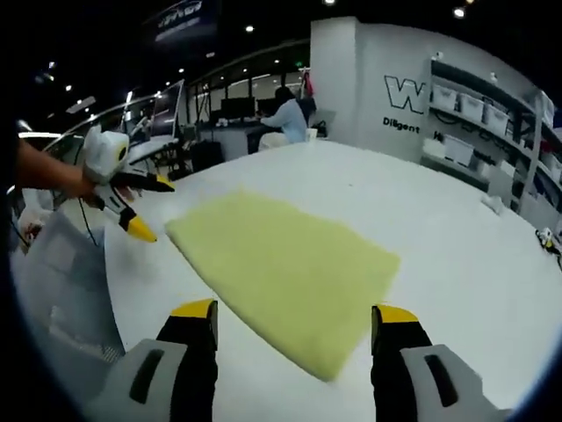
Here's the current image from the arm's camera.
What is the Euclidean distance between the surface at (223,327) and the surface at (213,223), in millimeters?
209 millimeters
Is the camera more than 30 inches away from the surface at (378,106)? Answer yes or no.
yes
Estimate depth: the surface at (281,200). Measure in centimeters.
41.8 centimeters
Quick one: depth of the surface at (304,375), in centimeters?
13.3 centimeters
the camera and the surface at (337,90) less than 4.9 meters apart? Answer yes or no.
yes
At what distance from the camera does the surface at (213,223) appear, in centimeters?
33.4 centimeters
